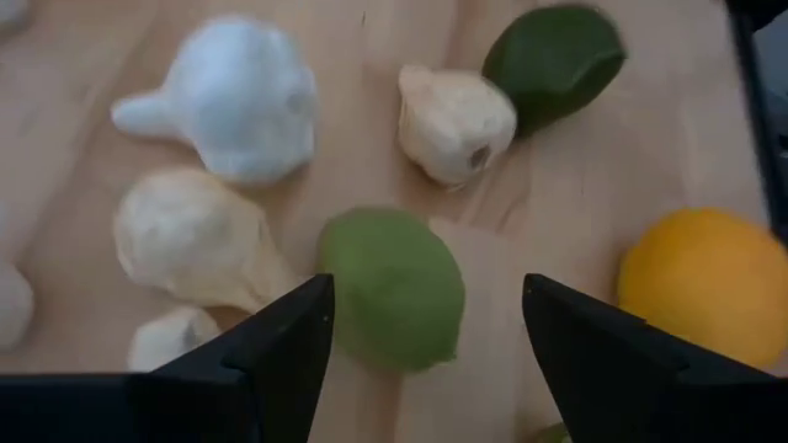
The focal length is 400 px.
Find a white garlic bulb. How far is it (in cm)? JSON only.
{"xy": [240, 92], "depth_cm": 12.2}
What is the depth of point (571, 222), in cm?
19.2
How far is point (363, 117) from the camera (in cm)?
18.5
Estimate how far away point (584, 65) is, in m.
0.165
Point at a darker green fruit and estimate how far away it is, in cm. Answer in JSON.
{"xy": [554, 59], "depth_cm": 16.5}
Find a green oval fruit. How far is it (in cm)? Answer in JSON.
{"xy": [392, 287], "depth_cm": 12.4}
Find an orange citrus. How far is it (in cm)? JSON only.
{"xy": [708, 283], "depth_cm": 14.1}
